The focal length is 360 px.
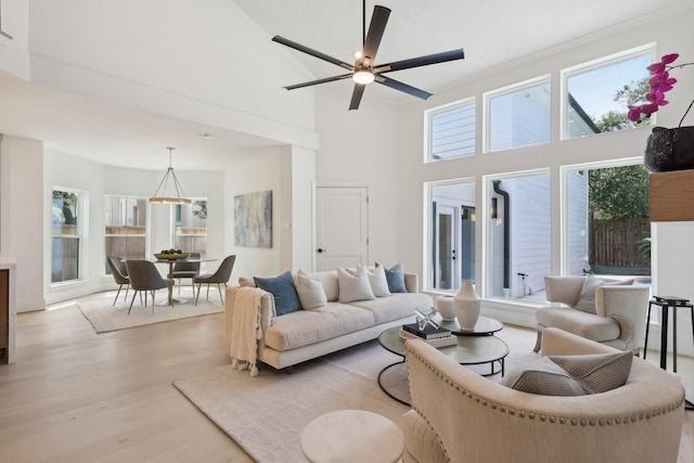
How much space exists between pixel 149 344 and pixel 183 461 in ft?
8.08

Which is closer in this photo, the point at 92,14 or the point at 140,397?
the point at 140,397

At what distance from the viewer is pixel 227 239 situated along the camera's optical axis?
8086 mm

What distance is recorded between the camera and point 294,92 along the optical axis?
5742 mm

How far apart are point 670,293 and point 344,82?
5183 millimetres

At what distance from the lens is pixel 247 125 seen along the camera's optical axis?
16.9 feet

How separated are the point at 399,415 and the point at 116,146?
6102 mm

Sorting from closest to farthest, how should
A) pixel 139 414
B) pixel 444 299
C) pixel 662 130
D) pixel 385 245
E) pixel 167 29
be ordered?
pixel 662 130 < pixel 139 414 < pixel 444 299 < pixel 167 29 < pixel 385 245

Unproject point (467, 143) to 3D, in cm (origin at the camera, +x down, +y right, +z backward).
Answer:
(-143, 196, -579)

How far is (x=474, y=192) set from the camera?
5742 mm

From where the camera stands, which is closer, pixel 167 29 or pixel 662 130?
pixel 662 130

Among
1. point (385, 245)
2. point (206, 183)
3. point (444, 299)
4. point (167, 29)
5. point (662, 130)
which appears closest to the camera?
point (662, 130)

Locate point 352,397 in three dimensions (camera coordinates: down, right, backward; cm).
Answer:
(131, 5, -281)

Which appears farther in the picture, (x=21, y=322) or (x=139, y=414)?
(x=21, y=322)

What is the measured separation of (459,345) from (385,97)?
473 centimetres

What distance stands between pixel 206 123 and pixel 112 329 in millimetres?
2960

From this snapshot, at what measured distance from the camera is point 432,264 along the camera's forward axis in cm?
636

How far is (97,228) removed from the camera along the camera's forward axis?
743 cm

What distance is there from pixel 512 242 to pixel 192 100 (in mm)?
4925

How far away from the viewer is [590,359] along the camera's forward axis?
141 cm

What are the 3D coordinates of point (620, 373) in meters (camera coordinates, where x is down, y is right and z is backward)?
(0.52, 1.00, -1.31)

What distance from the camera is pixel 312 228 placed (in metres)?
6.04

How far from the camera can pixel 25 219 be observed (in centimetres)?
554
